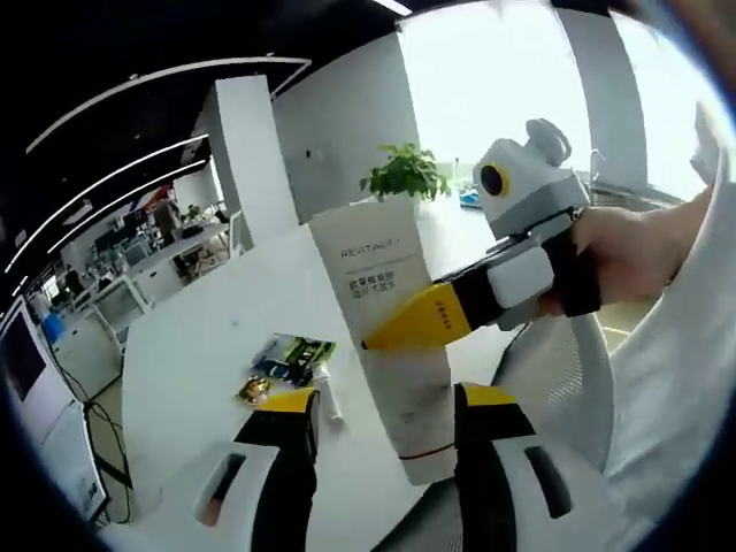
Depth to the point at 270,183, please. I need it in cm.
274.5

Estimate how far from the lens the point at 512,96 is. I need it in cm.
150.8

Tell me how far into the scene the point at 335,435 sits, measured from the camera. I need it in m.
0.284

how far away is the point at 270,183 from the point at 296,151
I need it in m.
1.057

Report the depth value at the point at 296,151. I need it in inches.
134.0

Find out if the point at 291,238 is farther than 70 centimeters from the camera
Yes.

